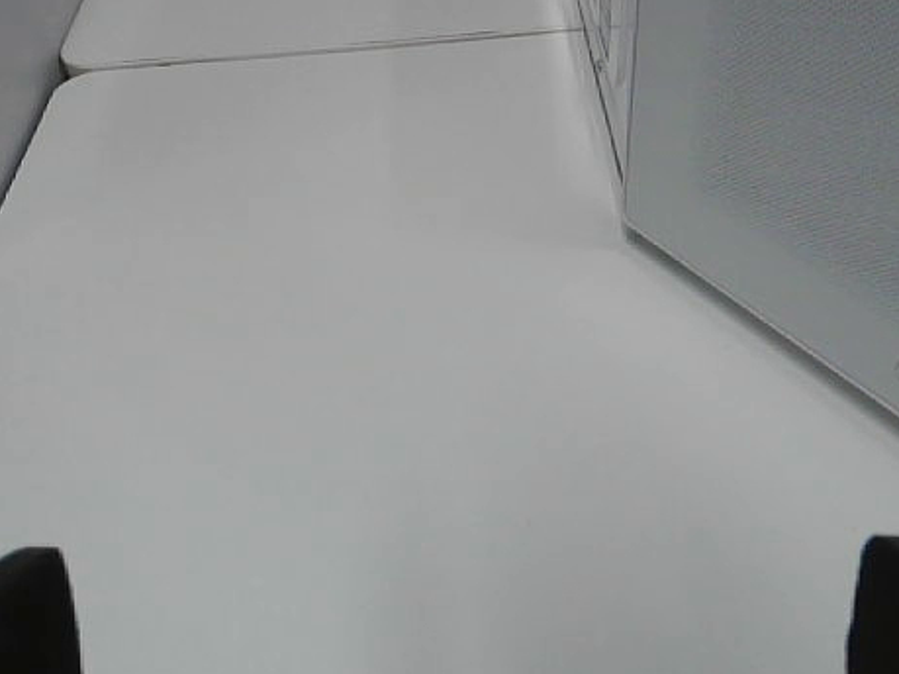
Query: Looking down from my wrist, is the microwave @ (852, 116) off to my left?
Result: no
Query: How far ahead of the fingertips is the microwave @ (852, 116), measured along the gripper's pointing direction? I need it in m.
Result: approximately 0.266 metres
